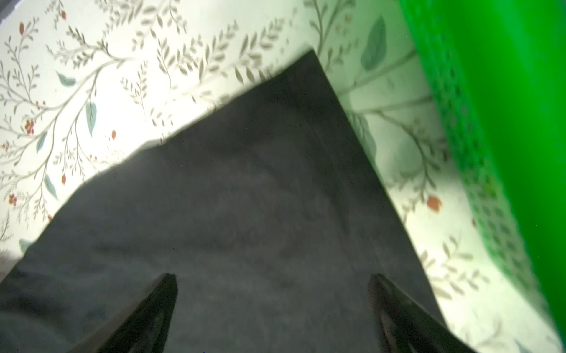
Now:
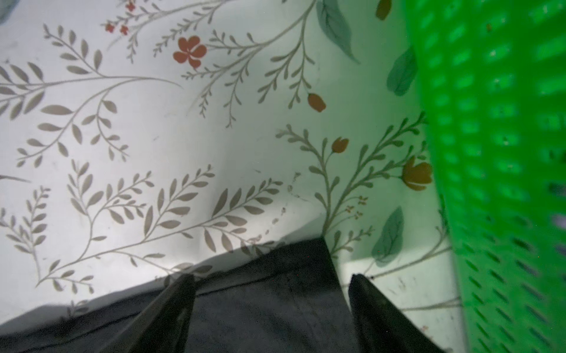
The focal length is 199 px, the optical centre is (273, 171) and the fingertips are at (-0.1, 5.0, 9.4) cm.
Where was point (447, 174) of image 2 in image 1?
out of view
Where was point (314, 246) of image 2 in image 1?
[311, 61]
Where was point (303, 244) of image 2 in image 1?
[303, 59]
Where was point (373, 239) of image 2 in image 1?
[360, 49]
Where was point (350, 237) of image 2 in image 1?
[341, 52]
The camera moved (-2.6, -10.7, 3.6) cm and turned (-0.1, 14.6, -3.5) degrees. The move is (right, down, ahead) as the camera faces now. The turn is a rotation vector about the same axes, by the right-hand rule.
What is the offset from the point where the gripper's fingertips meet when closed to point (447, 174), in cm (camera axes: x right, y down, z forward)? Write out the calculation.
Same point in image 1: out of view, so can't triangulate
Estimated depth ≈ 9.1 cm
Right of the camera = (x - centre x) · depth / focal length = (447 - 273) · 9.1 / 199 = 8.0 cm
Down from the camera = (y - centre y) · depth / focal length = (174 - 171) · 9.1 / 199 = 0.1 cm
From the fingertips = (right, down, depth) - fingertips = (8.0, 0.1, 9.1) - (-0.1, 5.0, 9.4) = (8.1, -4.9, -0.3) cm
Between the fingers? no
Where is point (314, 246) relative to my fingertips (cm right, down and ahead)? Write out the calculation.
Same point in image 1: (311, 61)
Lens distortion: small
Without the rotation = (311, 61) rotated by (0.1, -14.6, 3.5) degrees = (266, 64)
Disparity in y = 64 - 246 = -182 px
Pixels from centre = 64 - 171 = -107 px
Depth = (focal length · move down - pixels from centre · move ahead) / disparity = (199 · (-10.7) - (-107) · 3.6) / (-182) = (-2129.3 - (-385.2)) / (-182) = -1744.1 / (-182) = 9.6 cm
Right of the camera ≈ 1.9 cm
Down from the camera ≈ 3.4 cm
From the fingertips = (right, down, depth) - fingertips = (1.9, 3.4, 9.6) - (-0.1, 5.0, 9.4) = (2.0, -1.6, 0.2) cm
Between the fingers? maybe
